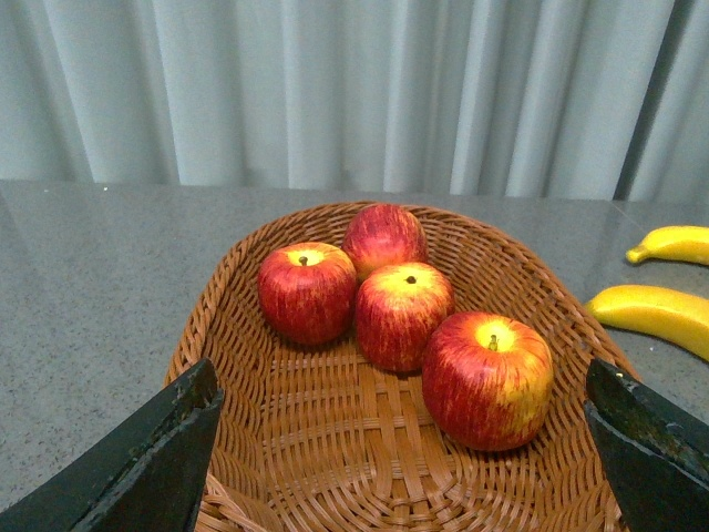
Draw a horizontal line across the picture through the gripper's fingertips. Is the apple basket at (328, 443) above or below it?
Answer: Below.
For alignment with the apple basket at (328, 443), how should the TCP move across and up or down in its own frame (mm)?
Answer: 23 millimetres to the left and 140 millimetres down.
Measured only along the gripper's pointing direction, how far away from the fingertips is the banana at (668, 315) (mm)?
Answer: 204 millimetres.
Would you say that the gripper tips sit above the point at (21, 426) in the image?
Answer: Yes.
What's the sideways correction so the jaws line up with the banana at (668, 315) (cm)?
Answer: 23.9 centimetres to the right.
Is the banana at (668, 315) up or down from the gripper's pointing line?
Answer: Down.
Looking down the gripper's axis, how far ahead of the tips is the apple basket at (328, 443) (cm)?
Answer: 9.1 centimetres.
